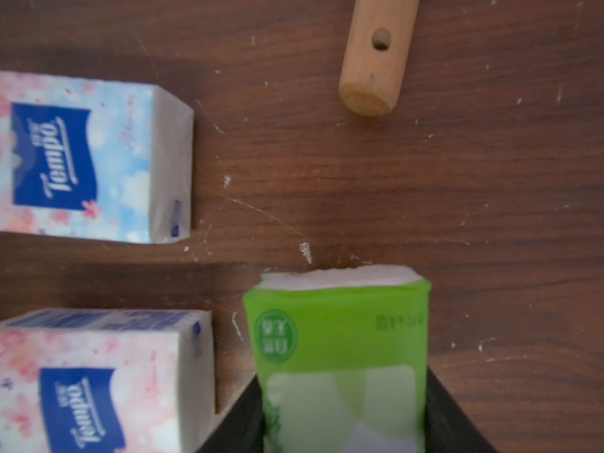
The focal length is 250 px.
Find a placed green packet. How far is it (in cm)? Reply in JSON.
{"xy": [368, 411], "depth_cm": 6.7}
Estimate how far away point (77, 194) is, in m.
0.09
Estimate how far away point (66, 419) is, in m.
0.09
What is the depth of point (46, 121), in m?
0.09
